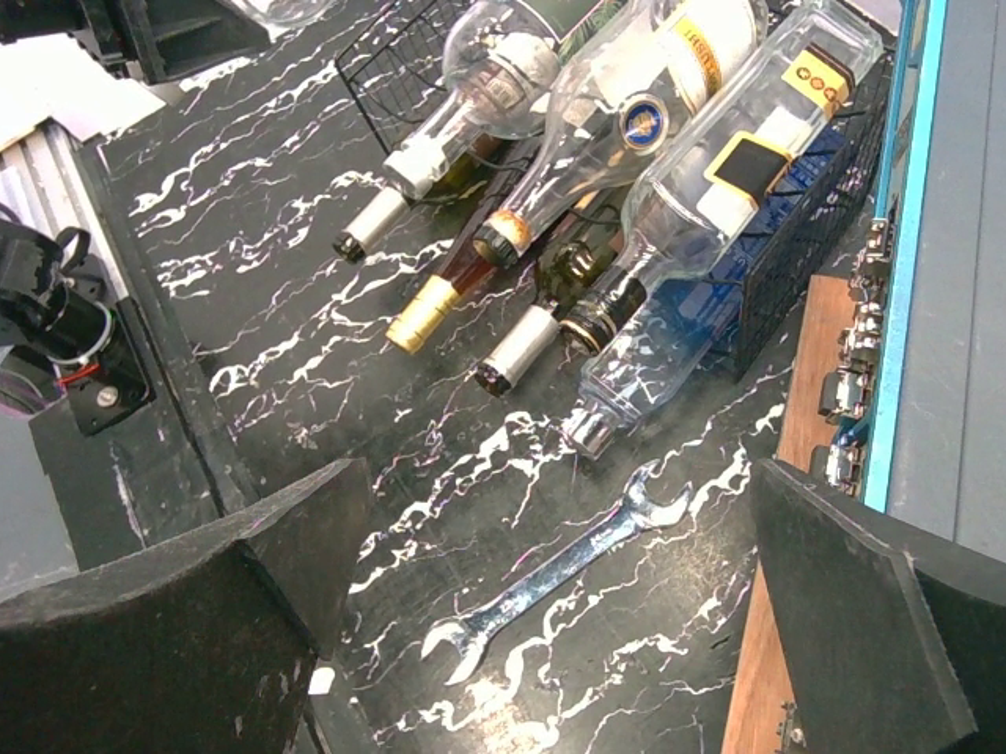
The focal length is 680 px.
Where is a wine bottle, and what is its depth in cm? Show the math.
Location: (697, 197)
Edges: (673, 144), (754, 213)
Size in pixels = sqrt((754 - 673)^2 + (213 - 144)^2) = 106 px
Actual size ≈ 6.2 cm
Distance = focal length * actual size / size in pixels = 680 * 6.2 / 106 = 39.8 cm
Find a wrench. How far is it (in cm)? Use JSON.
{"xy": [637, 517], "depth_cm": 49.6}
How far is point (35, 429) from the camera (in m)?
0.61
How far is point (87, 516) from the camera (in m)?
0.57
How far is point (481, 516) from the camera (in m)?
0.52
